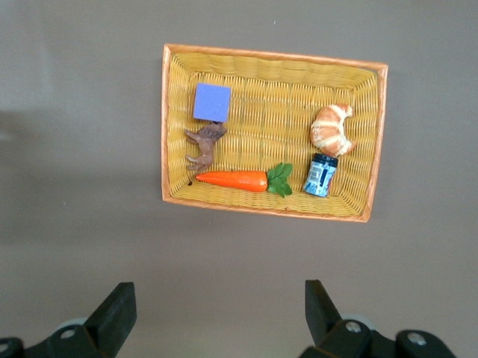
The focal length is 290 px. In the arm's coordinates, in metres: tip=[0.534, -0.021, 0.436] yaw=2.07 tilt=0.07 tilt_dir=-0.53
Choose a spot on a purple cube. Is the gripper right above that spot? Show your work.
Purple cube: at (213, 98)
Spot straight below the gripper: (245, 179)
Offset right in the image ≈ -0.054 m
Offset up in the image ≈ 0.150 m
Image right, in the arm's axes = (cos(yaw), sin(yaw)) = (cos(2.07), sin(2.07)) = (-0.479, 0.878)
Image up, in the arm's axes = (-sin(yaw), cos(yaw)) = (-0.878, -0.479)
Move = offset right × image right + offset up × image up = -0.054 × (-0.479, 0.878) + 0.150 × (-0.878, -0.479) = (-0.106, -0.119) m
Target = tip + move = (0.534, -0.021) + (-0.106, -0.119) = (0.428, -0.140) m
Distance to move = √((-0.106)² + (-0.119)²) = 0.159 m
Lined up (within 0.02 m)? 0.159 ≥ 0.02, so no
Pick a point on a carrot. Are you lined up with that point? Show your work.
Carrot: at (251, 180)
Spot straight below the gripper: (245, 179)
Offset right in the image ≈ 0.012 m
Offset up in the image ≈ -0.003 m
Image right, in the arm's axes = (cos(yaw), sin(yaw)) = (cos(2.07), sin(2.07)) = (-0.479, 0.878)
Image up, in the arm's axes = (-sin(yaw), cos(yaw)) = (-0.878, -0.479)
Move = offset right × image right + offset up × image up = 0.012 × (-0.479, 0.878) + (-0.003) × (-0.878, -0.479) = (-0.003, 0.012) m
Target = tip + move = (0.534, -0.021) + (-0.003, 0.012) = (0.531, -0.009) m
Distance to move = √((-0.003)² + 0.012²) = 0.012 m
Lined up (within 0.02 m)? 0.012 < 0.02, so yes
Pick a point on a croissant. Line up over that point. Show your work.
Croissant: at (327, 136)
Spot straight below the gripper: (245, 179)
Offset right in the image ≈ 0.153 m
Offset up in the image ≈ 0.083 m
Image right, in the arm's axes = (cos(yaw), sin(yaw)) = (cos(2.07), sin(2.07)) = (-0.479, 0.878)
Image up, in the arm's axes = (-sin(yaw), cos(yaw)) = (-0.878, -0.479)
Move = offset right × image right + offset up × image up = 0.153 × (-0.479, 0.878) + 0.083 × (-0.878, -0.479) = (-0.146, 0.095) m
Target = tip + move = (0.534, -0.021) + (-0.146, 0.095) = (0.388, 0.074) m
Distance to move = √((-0.146)² + 0.095²) = 0.174 m
Lined up to begin with (within 0.02 m)? 0.174 ≥ 0.02, so no
